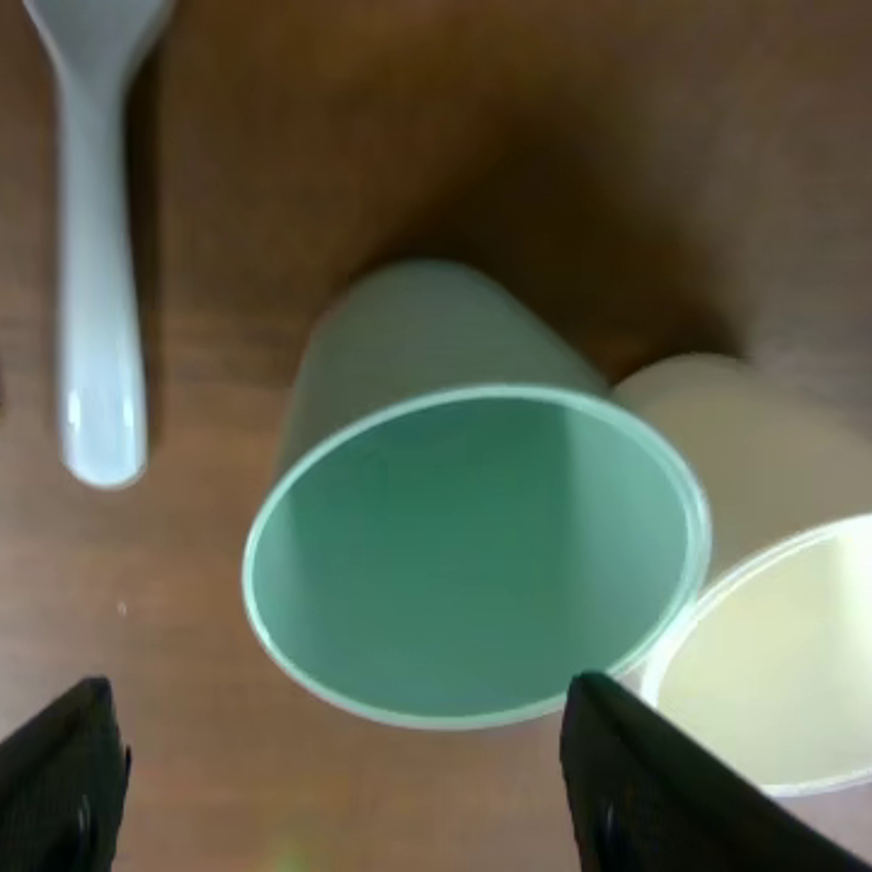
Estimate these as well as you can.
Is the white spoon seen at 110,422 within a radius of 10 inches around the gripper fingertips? yes
